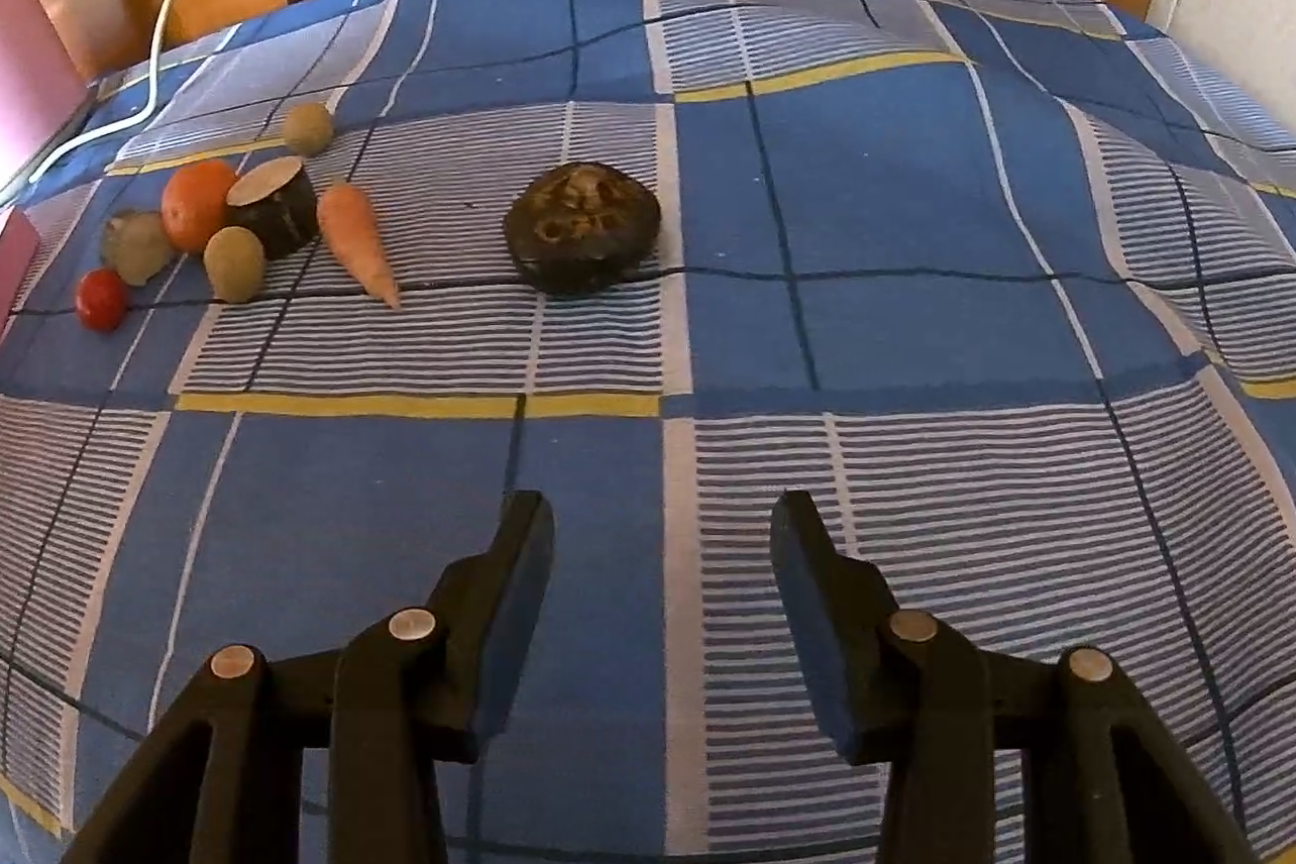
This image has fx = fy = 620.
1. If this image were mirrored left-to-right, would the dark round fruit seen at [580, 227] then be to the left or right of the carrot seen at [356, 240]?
left
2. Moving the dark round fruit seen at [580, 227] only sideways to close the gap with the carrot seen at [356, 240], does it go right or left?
left
